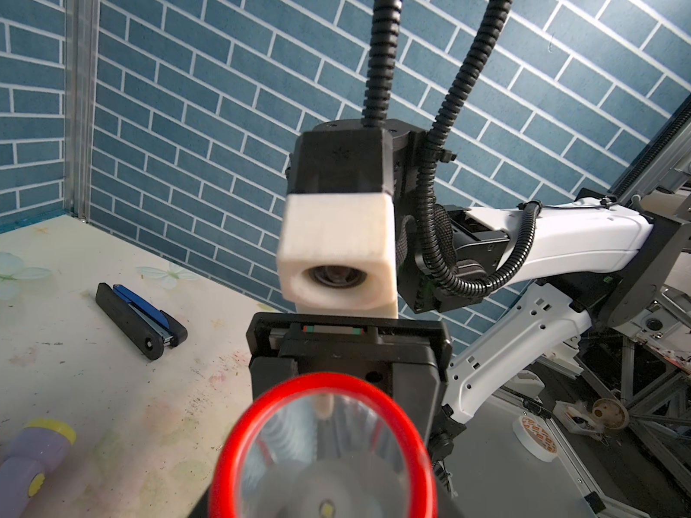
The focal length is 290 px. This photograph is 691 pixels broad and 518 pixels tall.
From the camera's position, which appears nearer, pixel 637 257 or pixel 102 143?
pixel 637 257

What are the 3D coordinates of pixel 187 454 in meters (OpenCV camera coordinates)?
(-0.195, 0.225, 0.330)

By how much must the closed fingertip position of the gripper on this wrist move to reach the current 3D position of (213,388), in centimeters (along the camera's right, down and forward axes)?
(-19.3, 12.9, 32.4)

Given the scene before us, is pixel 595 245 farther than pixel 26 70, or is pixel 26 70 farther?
pixel 26 70

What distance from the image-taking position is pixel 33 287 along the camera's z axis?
0.41 meters

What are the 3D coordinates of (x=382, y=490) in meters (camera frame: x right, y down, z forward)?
(0.009, 0.051, 0.066)

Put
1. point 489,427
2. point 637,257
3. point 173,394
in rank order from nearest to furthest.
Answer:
1. point 637,257
2. point 173,394
3. point 489,427

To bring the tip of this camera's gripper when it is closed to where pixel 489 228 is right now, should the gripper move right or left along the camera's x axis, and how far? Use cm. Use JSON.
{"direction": "right", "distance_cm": 12.5}

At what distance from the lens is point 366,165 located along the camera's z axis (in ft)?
0.27

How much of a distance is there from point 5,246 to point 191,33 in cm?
45.8

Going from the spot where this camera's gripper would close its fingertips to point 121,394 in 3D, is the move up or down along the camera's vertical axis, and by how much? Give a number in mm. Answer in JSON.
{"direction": "down", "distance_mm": 110}

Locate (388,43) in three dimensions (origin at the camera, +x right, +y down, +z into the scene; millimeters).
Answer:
(14, -70, 107)

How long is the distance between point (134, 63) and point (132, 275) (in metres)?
0.37

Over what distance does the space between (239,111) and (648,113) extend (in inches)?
28.42

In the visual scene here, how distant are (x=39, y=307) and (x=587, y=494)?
3.416 ft

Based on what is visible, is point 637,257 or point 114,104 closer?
point 637,257

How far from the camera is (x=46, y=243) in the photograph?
48.5 cm

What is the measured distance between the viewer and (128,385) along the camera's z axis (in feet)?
1.18

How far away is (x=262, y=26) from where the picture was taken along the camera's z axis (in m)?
0.50

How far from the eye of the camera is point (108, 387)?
345 millimetres

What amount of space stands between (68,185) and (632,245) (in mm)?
932

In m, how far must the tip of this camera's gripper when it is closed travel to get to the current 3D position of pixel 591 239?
0.32

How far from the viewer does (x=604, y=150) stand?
58.1 cm

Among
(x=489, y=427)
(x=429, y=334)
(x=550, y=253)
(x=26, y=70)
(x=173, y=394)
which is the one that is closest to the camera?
(x=429, y=334)

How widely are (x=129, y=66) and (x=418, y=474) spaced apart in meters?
0.73

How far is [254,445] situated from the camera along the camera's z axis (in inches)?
2.65

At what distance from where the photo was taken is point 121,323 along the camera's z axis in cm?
41.2
